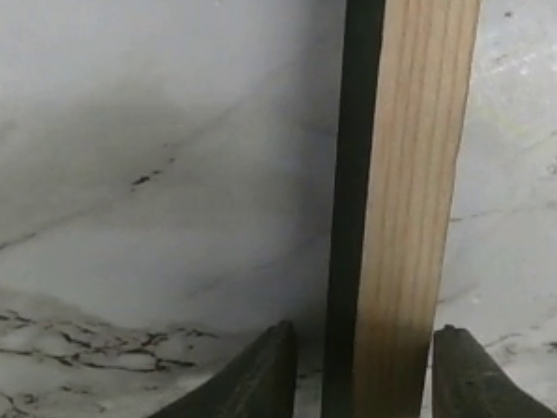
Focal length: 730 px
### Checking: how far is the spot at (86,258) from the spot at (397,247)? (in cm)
5.5 cm

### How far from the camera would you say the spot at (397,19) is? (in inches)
4.4 in

